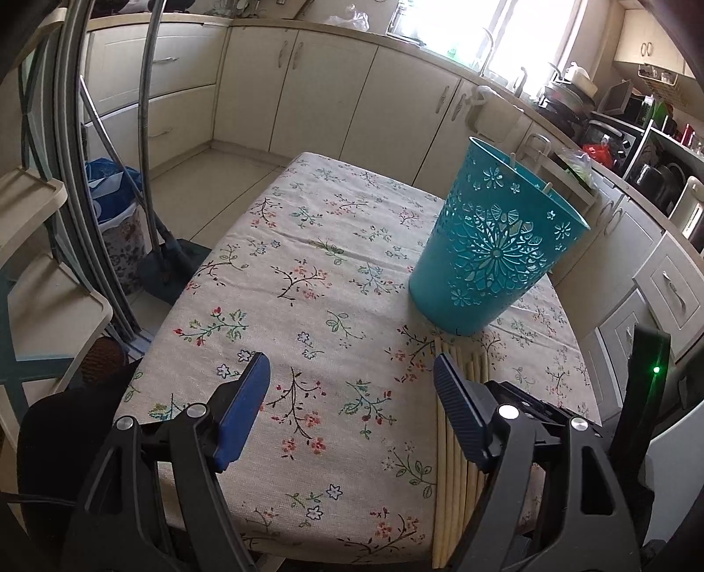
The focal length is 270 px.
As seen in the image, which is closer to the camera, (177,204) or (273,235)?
(273,235)

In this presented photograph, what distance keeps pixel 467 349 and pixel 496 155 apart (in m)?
0.200

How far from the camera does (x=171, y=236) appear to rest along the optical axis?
59.5 cm

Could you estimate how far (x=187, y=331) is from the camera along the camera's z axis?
0.164 m

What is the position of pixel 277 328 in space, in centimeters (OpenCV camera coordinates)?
(-5.4, 3.1, 19.5)

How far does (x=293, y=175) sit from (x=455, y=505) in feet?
1.366

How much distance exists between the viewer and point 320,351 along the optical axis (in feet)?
0.638

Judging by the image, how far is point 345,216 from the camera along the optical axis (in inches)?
13.02

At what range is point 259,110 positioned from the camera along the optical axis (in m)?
1.082

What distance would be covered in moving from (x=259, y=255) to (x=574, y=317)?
3.765ft

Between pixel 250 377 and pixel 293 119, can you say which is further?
pixel 293 119

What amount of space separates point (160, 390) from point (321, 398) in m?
0.107

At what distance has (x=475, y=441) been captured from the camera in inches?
2.68

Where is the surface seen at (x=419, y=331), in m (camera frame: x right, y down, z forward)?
(0.063, 0.042, 0.240)

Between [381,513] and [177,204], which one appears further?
[177,204]

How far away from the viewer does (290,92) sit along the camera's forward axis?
100.1 centimetres

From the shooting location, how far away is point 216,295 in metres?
0.194

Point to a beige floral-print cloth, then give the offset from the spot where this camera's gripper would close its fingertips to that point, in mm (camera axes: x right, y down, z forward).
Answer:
(308, 282), offset (-36, -38, 106)
